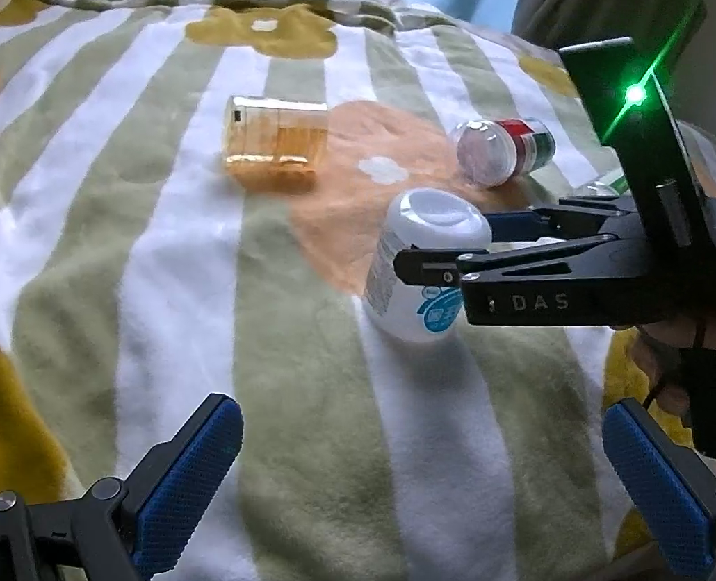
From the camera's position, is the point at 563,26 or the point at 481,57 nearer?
the point at 481,57

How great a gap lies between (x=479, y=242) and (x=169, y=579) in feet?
0.732

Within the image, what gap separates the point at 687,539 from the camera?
0.054 meters

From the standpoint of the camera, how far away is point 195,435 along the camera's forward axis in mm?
96

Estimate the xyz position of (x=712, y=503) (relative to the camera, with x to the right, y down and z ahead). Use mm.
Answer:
(65, 42, 53)

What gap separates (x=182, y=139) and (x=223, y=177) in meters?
0.075

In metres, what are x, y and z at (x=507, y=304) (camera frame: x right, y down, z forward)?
(0.054, 0.005, 0.150)

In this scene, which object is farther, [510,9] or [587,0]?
[510,9]

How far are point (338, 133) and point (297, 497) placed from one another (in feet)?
1.122

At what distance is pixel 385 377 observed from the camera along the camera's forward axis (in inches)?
8.94

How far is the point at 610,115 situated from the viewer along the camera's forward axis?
117 mm

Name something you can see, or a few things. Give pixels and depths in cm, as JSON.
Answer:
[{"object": "cup", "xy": [434, 221], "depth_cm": 21.9}, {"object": "amber jar", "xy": [277, 141], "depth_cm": 31.9}, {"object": "red-labelled bottle", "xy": [505, 152], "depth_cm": 34.9}, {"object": "striped flower blanket", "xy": [181, 284], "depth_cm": 23.5}]

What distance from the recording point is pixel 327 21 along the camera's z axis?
0.609 meters

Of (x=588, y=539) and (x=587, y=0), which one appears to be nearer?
(x=588, y=539)

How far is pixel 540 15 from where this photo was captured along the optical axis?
3.121ft

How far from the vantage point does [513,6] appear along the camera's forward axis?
1.072 metres

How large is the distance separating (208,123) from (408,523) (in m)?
0.369

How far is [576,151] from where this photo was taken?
0.512 meters
